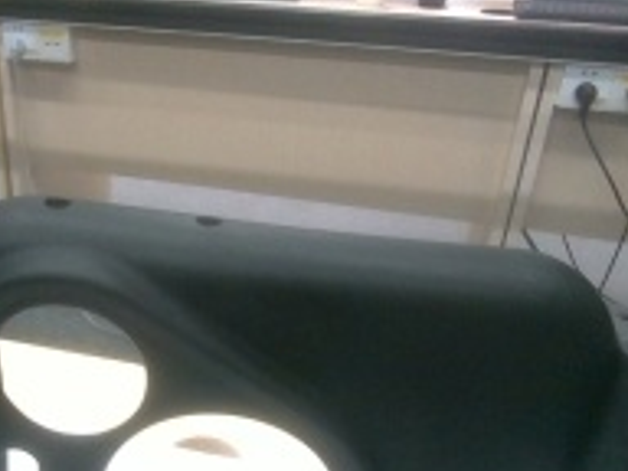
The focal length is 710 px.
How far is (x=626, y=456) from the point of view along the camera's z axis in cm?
8.7

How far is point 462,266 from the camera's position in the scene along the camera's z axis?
83 mm

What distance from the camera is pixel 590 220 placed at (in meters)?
1.613

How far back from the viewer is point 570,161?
1.561m

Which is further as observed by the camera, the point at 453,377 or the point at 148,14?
the point at 148,14

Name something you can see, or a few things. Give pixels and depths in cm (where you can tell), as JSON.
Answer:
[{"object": "black phone case", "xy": [260, 423]}, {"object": "long bench", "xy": [276, 21], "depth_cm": 111.7}]

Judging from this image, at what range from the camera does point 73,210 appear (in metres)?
0.077

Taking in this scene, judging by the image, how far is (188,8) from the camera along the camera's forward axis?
1.113 meters

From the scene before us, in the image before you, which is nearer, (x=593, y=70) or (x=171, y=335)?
(x=171, y=335)

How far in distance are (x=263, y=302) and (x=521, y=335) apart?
2.8 cm

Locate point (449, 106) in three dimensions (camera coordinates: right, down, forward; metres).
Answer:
(0.266, -0.262, 1.544)

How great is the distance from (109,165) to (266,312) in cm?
167.5

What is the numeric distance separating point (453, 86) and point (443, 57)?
0.208ft

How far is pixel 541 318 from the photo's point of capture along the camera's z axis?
0.270 ft

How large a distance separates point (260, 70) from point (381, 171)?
34.5cm

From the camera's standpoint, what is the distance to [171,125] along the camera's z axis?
1615 millimetres

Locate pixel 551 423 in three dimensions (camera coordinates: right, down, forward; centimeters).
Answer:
(2.6, 2.2, 8.6)
